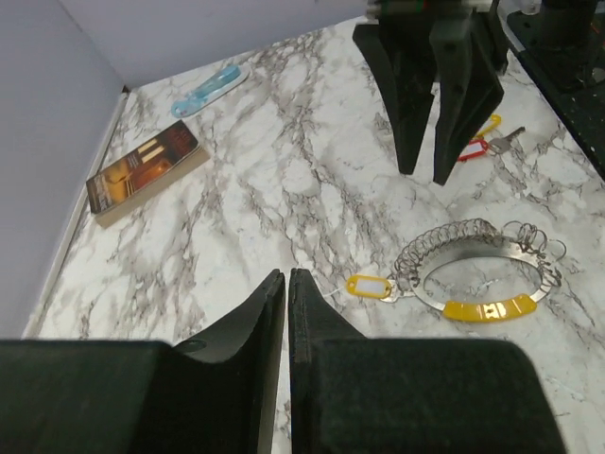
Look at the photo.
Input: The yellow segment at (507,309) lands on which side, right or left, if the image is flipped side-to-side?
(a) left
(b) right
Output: a
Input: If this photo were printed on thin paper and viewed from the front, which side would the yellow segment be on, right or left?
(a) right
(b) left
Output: a
